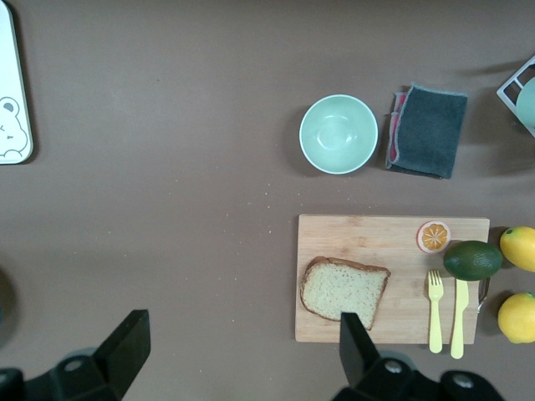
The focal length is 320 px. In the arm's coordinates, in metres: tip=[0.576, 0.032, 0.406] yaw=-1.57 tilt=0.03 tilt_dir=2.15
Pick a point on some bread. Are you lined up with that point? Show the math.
Bread: pixel (337, 286)
Where the gripper would land: (267, 204)
Gap right in the image ≈ 0.119 m
Gap up in the image ≈ -0.139 m
Image right, in the arm's axes = (cos(yaw), sin(yaw)) = (cos(-1.57), sin(-1.57)) = (0.001, -1.000)
Image up, in the arm's axes = (-sin(yaw), cos(yaw)) = (1.000, 0.001)
Move = gap right × image right + gap up × image up = 0.119 × (0.001, -1.000) + (-0.139) × (1.000, 0.001) = (-0.139, -0.119) m
New position = tip + move = (0.576, 0.032) + (-0.139, -0.119) = (0.437, -0.087) m
Distance to move = √((-0.139)² + (-0.119)²) = 0.183 m
Lined up (within 0.02 m)? 0.183 ≥ 0.02, so no
